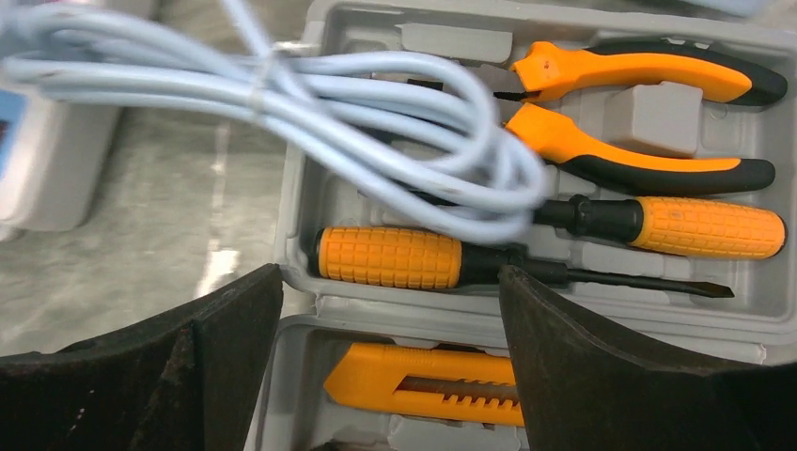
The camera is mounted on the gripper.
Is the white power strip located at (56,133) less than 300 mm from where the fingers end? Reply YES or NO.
YES

